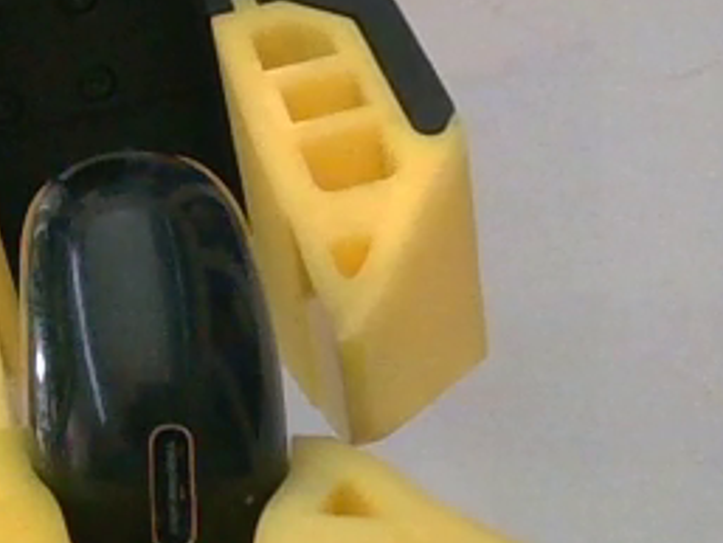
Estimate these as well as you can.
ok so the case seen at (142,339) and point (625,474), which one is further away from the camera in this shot Point (625,474).
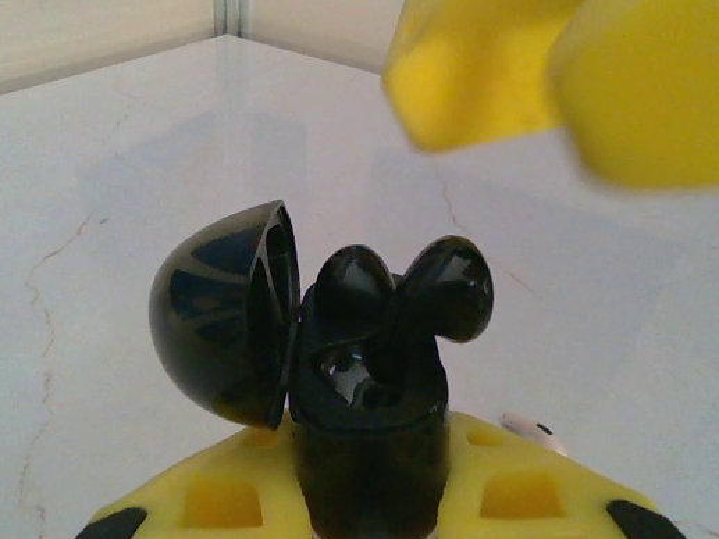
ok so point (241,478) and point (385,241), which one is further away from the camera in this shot Point (385,241).
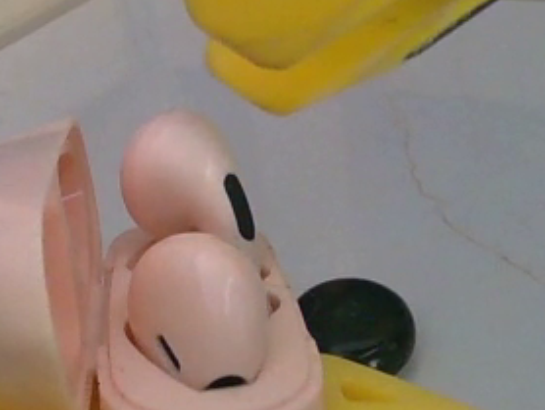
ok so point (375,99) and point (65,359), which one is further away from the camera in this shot Point (375,99).
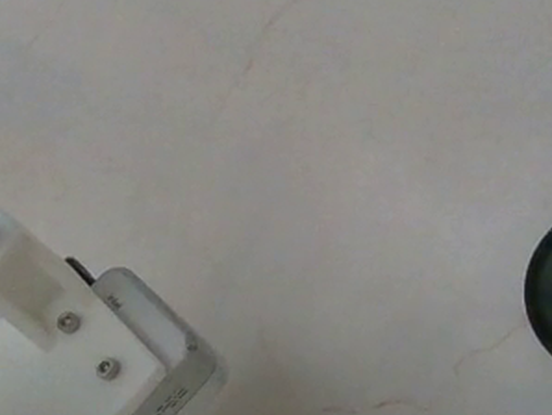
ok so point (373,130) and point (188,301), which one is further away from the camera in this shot Point (188,301).
